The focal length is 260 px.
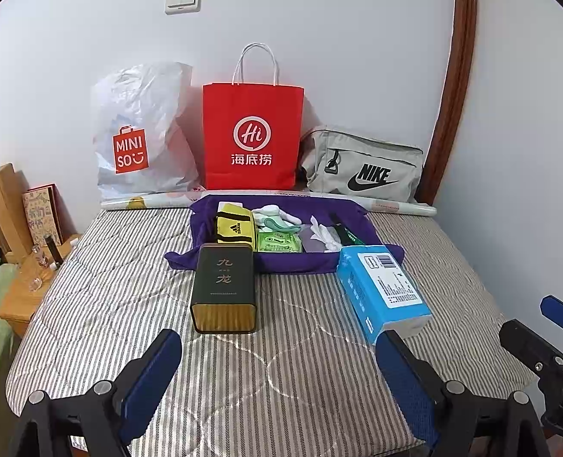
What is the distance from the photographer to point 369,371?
29.4 cm

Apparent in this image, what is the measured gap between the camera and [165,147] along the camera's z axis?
51.0 centimetres

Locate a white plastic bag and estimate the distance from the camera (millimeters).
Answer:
(141,134), 484 millimeters

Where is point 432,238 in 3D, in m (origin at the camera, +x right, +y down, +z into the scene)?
(0.385, 0.016, 0.598)

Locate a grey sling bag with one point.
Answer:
(365,168)

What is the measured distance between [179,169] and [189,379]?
0.459 metres

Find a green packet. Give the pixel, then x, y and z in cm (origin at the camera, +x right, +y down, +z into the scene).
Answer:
(279, 243), at (-0.4, 2.6, 45.2)

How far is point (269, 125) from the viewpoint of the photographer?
0.578 meters

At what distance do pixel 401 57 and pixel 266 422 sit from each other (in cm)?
89.6

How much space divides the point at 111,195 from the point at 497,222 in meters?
1.009

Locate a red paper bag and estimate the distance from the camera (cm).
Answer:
(253, 134), 58.6 cm

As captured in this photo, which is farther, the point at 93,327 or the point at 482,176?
the point at 482,176

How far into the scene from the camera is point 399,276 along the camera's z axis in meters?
0.367

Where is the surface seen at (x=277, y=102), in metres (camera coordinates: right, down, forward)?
(-0.008, -0.288, 0.553)

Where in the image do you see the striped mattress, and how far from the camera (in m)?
[111, 297], 0.346 m

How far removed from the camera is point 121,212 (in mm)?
549

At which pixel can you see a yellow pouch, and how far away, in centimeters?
(234, 228), 45.3 centimeters

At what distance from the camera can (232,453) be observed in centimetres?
19.4

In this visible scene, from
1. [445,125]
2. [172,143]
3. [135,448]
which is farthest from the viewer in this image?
[445,125]

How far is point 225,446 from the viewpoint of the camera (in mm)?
199

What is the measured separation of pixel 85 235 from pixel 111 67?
0.455m

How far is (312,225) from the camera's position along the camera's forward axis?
0.514m

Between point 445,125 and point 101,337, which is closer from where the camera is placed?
point 101,337
